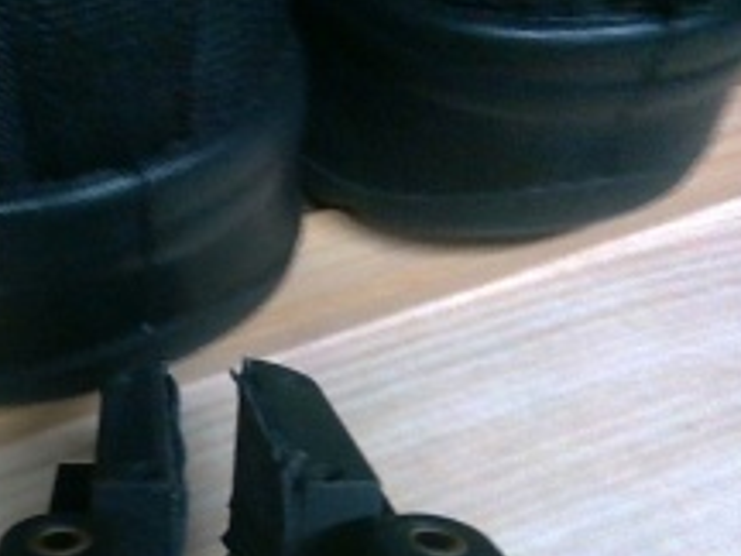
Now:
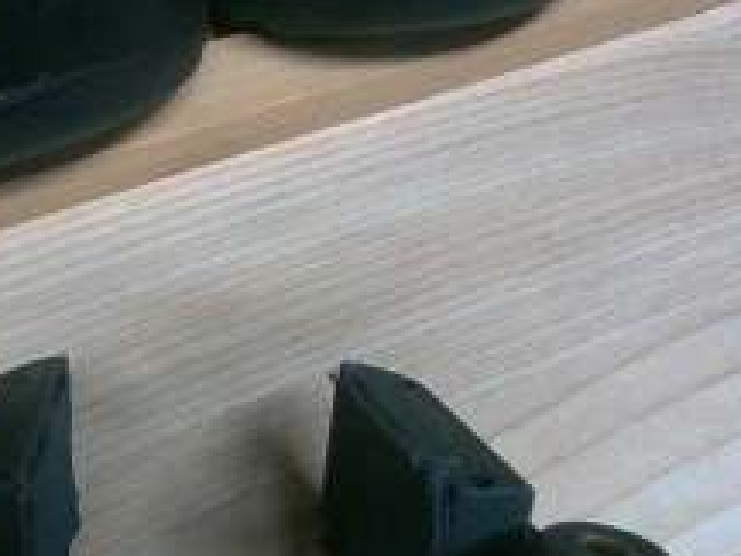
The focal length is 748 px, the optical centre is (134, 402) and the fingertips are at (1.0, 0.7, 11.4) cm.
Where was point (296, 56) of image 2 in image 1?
[385, 241]
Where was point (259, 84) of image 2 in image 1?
[347, 274]
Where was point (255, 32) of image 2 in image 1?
[346, 212]
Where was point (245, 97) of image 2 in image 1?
[333, 290]
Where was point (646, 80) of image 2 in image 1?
out of view
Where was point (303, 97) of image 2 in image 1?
[391, 288]
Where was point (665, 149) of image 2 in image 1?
out of view
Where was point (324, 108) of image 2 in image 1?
[410, 293]
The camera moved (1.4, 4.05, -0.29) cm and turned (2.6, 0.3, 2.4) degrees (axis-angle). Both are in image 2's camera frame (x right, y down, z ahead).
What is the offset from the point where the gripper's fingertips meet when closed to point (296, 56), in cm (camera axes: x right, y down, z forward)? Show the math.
Same point in image 1: (385, 241)
Lens distortion: small
Without the rotation = (385, 241) rotated by (-2.6, -0.3, -2.4) degrees = (372, 266)
Shift in y = 266 − 56 = 210 px
Pixels from centre = 266 − 402 = -136 px
Depth = (focal length × move down − pixels from centre × move ahead) / shift = (748 × 4.05 − (-136) × (-0.29)) / 210 = (3029.4 − 39.44) / 210 = 2989.96 / 210 = 14.2 cm
Right of the camera = (x − centre x) × depth / focal length = (296 − 134) × 14.2 / 748 = 3.1 cm
Down from the camera = (y − centre y) × depth / focal length = (56 − 402) × 14.2 / 748 = -6.6 cm
Offset = (right, down, depth) − fingertips = (3.1, -6.6, 14.2) − (1.0, 0.7, 11.4) = (2.1, -7.3, 2.8) cm
If I closed now, would that point be between the fingertips? no
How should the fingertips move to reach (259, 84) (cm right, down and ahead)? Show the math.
Same point in image 1: (347, 274)
Lens distortion: small
Without the rotation = (347, 274) rotated by (-2.6, -0.3, -2.4) degrees = (337, 300)
Shift in y = 300 − 84 = 216 px
Pixels from centre = 300 − 402 = -102 px
Depth = (focal length × move down − pixels from centre × move ahead) / shift = (748 × 4.05 − (-102) × (-0.29)) / 216 = (3029.4 − 29.58) / 216 = 2999.82 / 216 = 13.9 cm
Right of the camera = (x − centre x) × depth / focal length = (259 − 134) × 13.9 / 748 = 2.3 cm
Down from the camera = (y − centre y) × depth / focal length = (84 − 402) × 13.9 / 748 = -5.9 cm
Offset = (right, down, depth) − fingertips = (2.3, -5.9, 13.9) − (1.0, 0.7, 11.4) = (1.3, -6.6, 2.5) cm
If I closed now, would that point be between the fingertips? no
